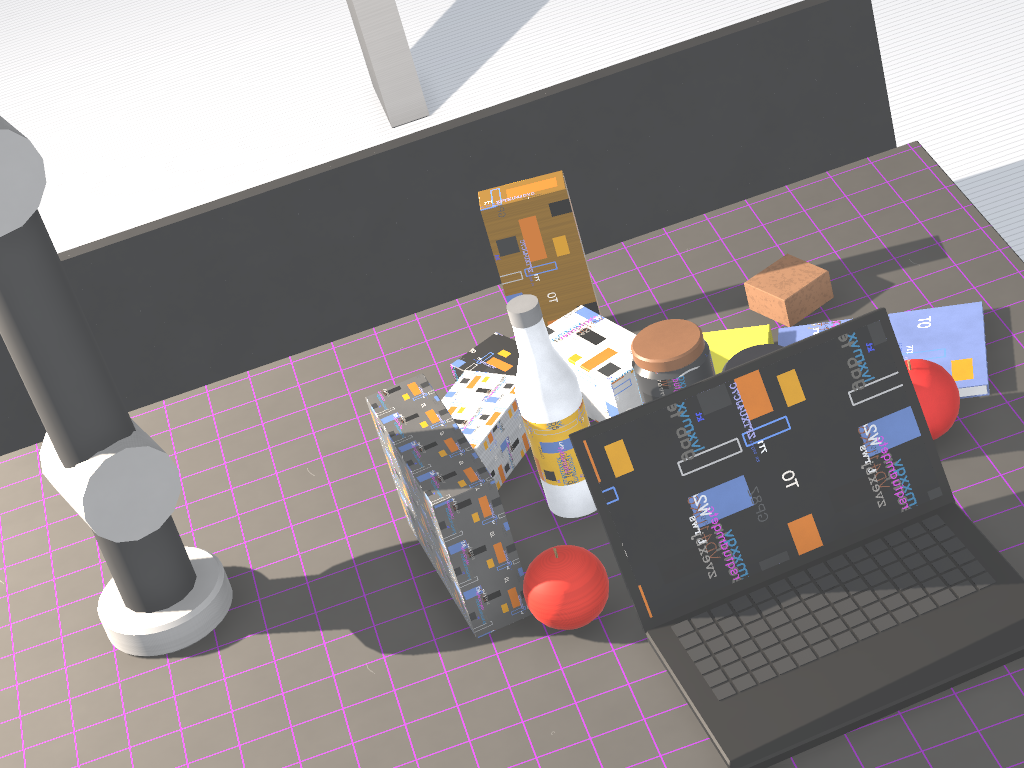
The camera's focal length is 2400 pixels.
greater camera distance (the box @ x=538, y=244, the spot at x=829, y=640)	box @ x=538, y=244
the laptop @ x=800, y=545 camera range (meters)	2.15
distance camera to the spot at x=765, y=716 (meters)	2.00
depth of the spot at x=233, y=602 (meters)	2.33
distance camera to the spot at x=914, y=464 (meters)	2.16
measured depth of the spot at x=799, y=445 (meters)	2.14
the spot at x=892, y=481 observed depth (meters)	2.16
range the box @ x=538, y=244 to the laptop @ x=800, y=545 (meters)	0.49
